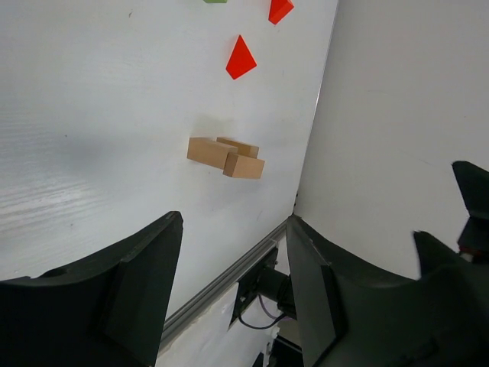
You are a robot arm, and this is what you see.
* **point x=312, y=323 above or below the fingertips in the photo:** below
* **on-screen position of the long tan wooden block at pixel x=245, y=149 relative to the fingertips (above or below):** above
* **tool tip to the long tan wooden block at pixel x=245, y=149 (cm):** 23
